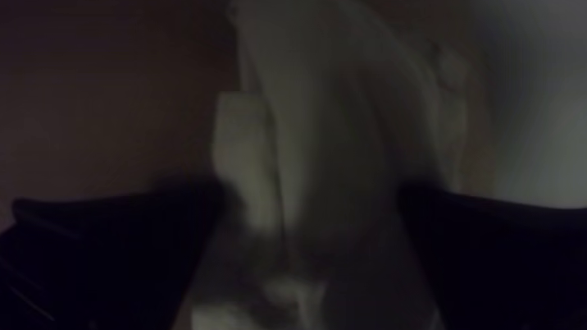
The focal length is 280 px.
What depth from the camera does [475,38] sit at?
271 mm

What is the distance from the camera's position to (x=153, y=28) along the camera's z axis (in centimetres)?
8.3

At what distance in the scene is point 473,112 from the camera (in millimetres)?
253

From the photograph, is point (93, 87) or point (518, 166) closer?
point (93, 87)

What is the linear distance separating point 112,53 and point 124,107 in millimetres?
19

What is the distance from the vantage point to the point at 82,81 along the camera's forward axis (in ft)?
0.232

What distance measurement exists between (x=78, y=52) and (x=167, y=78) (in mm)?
35

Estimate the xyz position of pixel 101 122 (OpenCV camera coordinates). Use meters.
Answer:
(-0.064, -0.011, 0.077)

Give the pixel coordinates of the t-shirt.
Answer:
(329, 114)

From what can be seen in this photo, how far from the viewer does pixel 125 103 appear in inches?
3.19

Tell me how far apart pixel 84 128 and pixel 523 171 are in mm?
632

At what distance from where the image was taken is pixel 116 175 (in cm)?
8.2

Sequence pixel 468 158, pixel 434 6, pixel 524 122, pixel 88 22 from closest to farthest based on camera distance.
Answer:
pixel 88 22, pixel 434 6, pixel 468 158, pixel 524 122

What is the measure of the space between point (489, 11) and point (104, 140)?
668 mm

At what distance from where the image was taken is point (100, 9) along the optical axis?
2.74 inches

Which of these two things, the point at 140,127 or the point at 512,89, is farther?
the point at 512,89

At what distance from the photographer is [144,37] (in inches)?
3.20

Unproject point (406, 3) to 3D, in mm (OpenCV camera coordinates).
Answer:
(84, -118, 172)
